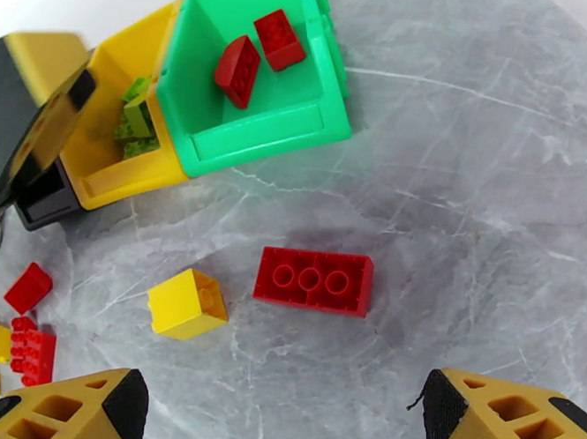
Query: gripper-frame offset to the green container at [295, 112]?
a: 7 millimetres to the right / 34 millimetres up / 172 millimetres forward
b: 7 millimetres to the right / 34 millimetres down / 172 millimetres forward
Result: a
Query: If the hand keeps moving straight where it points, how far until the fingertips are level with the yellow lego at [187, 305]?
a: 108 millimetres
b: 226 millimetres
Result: a
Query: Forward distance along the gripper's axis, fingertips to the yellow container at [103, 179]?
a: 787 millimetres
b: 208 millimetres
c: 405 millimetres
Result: b
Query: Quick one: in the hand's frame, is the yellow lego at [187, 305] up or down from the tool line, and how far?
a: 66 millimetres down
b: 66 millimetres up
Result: a
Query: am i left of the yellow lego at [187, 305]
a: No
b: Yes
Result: a
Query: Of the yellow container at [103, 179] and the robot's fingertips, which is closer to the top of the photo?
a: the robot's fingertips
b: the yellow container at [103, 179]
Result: b
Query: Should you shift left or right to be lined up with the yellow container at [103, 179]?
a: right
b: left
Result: b
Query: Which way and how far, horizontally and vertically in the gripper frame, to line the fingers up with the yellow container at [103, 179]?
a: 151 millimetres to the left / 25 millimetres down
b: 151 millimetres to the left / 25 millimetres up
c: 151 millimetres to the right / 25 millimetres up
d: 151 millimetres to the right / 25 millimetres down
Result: a
